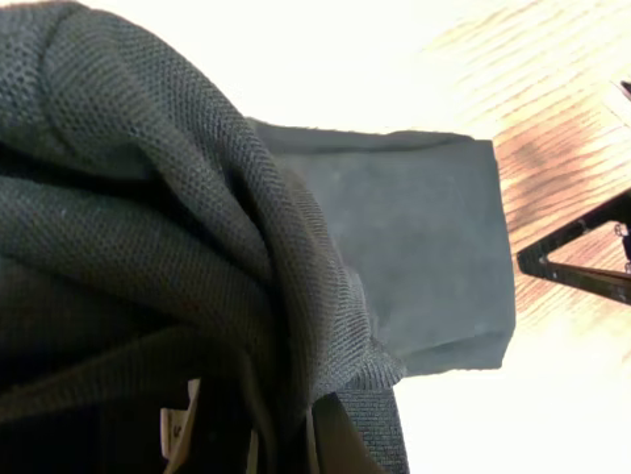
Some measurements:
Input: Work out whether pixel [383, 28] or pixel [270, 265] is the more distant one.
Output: pixel [383, 28]
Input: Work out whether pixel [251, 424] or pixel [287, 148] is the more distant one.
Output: pixel [287, 148]
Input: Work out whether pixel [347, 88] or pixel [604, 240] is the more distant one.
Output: pixel [604, 240]
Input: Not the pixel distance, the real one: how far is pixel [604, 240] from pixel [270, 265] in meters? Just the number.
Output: 0.348
